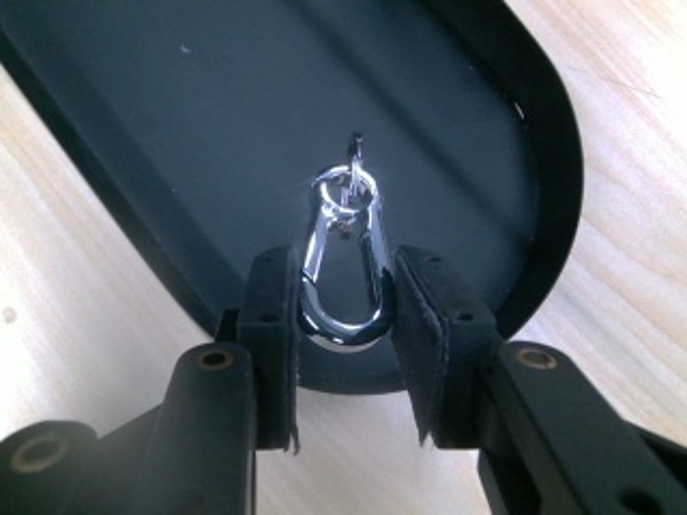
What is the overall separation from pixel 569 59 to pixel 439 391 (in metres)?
0.179

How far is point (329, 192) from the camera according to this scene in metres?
0.117

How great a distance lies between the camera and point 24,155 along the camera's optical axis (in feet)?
0.599

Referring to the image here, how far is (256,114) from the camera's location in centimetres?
18.9

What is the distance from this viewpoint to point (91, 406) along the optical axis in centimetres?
17.3

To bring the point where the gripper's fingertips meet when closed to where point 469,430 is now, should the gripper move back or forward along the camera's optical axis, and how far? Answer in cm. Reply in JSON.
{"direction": "back", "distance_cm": 3.3}

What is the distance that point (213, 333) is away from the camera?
0.179 m

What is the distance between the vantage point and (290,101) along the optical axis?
19.0 cm

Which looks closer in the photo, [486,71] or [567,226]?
[567,226]

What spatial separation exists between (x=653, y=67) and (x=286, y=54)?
0.497 ft

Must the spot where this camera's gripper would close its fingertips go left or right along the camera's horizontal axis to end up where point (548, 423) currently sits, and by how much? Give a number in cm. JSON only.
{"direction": "right", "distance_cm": 2.6}

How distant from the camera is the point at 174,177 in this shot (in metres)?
0.184

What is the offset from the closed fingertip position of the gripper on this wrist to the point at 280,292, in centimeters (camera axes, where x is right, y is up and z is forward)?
(-1.1, 0.0, -2.8)

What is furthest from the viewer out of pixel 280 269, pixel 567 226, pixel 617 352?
pixel 617 352

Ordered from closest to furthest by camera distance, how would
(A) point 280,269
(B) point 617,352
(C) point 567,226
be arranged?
(A) point 280,269 < (C) point 567,226 < (B) point 617,352

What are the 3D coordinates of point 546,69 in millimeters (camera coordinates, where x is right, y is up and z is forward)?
(71, 66, 169)

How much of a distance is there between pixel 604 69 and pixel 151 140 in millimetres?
189

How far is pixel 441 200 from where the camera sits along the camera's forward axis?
0.191 meters

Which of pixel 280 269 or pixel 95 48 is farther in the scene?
pixel 95 48

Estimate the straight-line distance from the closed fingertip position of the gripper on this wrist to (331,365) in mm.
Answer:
74

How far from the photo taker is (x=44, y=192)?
0.182 metres

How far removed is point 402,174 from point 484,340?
0.405ft

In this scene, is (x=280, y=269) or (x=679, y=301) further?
(x=679, y=301)

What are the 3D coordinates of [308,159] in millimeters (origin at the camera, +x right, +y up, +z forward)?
(-15, 40, 188)

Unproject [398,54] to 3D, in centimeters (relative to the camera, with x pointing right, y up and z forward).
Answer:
(2.2, 8.4, 19.4)

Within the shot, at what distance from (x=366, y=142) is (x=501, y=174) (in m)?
0.056

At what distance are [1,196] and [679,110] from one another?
0.281 metres
